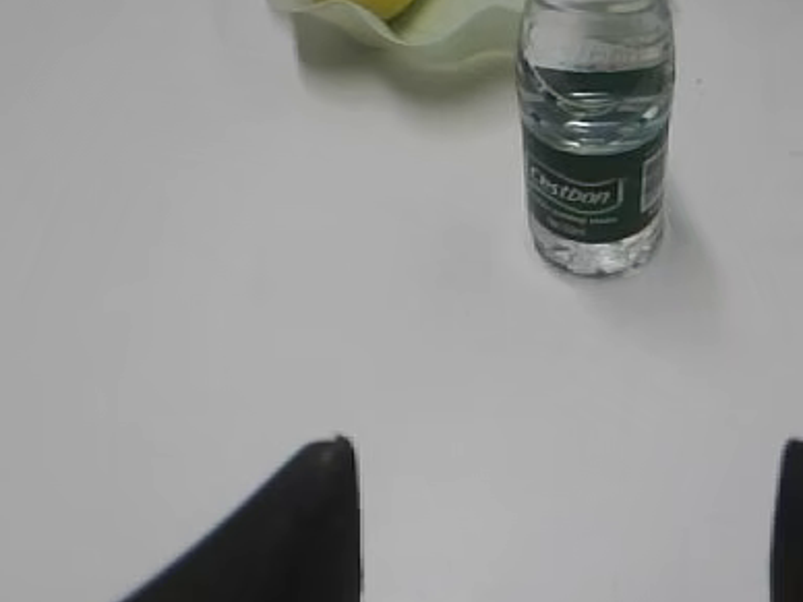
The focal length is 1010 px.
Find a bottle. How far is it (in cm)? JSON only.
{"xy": [597, 29], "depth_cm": 33.7}
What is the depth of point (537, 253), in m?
0.44
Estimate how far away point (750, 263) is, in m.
0.43
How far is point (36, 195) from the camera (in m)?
0.47
